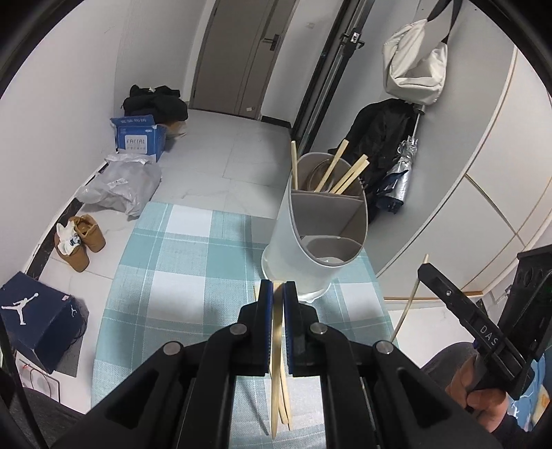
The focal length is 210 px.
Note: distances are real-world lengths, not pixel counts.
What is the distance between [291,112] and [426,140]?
2119 mm

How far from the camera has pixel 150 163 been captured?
3.148ft

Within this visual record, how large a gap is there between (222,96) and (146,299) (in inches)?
97.01

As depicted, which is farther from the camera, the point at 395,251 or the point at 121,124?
the point at 121,124

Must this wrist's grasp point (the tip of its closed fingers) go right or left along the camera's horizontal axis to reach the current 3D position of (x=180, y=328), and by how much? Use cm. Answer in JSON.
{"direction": "left", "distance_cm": 11.6}

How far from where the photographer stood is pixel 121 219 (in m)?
0.778

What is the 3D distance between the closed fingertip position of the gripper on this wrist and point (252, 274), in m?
0.186

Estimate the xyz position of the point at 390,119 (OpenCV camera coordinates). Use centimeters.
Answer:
(30.6, -30.9, 44.3)

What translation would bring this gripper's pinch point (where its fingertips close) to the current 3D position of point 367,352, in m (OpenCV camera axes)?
(0.034, 0.008, -0.067)

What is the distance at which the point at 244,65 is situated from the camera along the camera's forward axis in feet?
5.715

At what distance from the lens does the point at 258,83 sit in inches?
75.22

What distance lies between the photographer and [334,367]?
54 mm

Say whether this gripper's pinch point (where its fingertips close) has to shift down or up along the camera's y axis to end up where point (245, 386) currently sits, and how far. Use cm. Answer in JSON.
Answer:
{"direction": "down", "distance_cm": 14.0}

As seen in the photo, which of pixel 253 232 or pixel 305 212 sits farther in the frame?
pixel 253 232

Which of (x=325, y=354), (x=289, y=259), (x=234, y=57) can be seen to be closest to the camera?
(x=325, y=354)

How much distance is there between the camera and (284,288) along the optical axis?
108mm

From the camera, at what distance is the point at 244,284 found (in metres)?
0.296

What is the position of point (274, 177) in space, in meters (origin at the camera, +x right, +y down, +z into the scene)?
(-0.005, -0.386, 1.379)

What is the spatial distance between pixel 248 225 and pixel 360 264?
0.748 ft

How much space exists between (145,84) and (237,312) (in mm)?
1655

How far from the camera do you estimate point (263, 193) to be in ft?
3.969

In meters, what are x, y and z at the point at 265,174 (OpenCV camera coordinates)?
(-0.064, -0.405, 1.374)

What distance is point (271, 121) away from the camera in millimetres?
2247

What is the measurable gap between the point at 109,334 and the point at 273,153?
1.686m

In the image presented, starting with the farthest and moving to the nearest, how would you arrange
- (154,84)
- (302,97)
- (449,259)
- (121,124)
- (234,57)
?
(302,97) > (234,57) > (154,84) > (121,124) > (449,259)

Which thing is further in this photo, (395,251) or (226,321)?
(395,251)

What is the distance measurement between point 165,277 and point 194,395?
10.00 inches
